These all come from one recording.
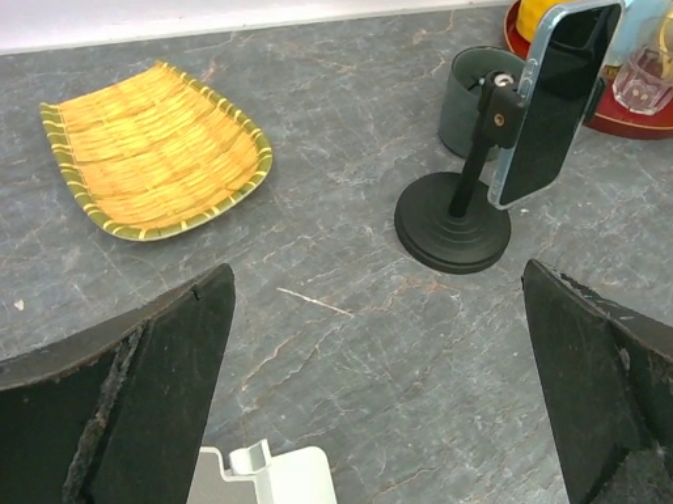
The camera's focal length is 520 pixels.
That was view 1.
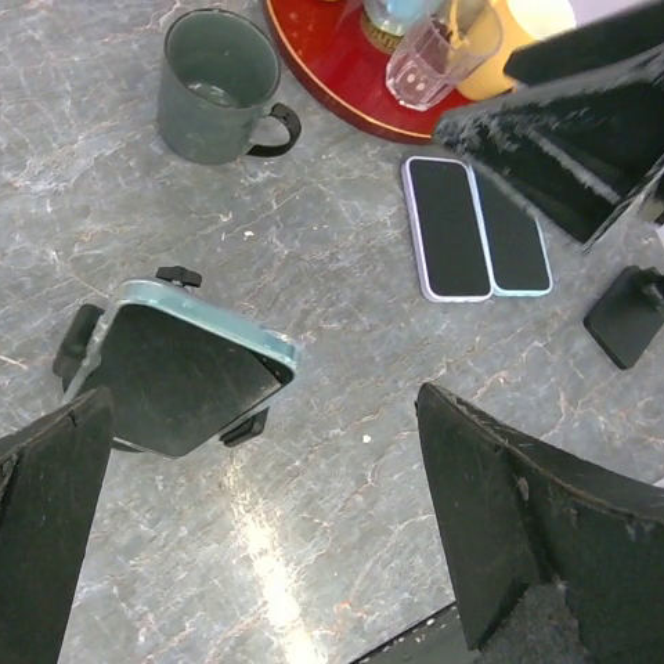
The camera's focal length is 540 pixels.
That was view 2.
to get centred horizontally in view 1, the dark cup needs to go left.
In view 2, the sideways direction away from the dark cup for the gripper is right.
